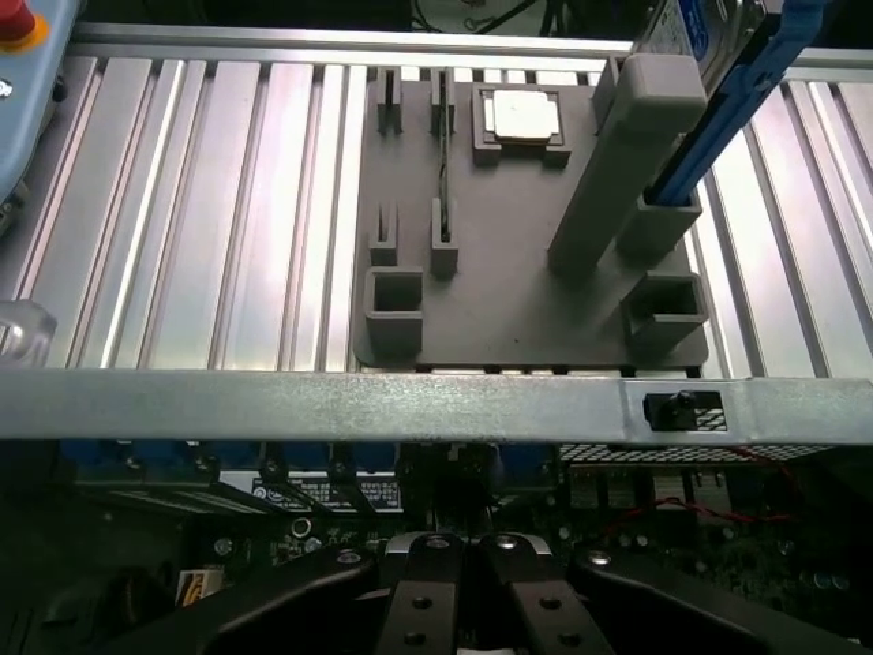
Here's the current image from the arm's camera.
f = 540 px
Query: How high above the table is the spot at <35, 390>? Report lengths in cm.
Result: 18 centimetres
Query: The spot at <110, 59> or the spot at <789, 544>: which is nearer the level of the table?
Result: the spot at <110, 59>
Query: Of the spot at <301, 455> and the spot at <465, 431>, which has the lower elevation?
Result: the spot at <301, 455>
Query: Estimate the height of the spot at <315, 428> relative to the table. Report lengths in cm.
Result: 18 centimetres
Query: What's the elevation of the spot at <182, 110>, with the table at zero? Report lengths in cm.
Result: 0 centimetres
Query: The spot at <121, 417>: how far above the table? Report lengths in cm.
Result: 18 centimetres
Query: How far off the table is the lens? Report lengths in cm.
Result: 30 centimetres
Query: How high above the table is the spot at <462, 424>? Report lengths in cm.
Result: 18 centimetres
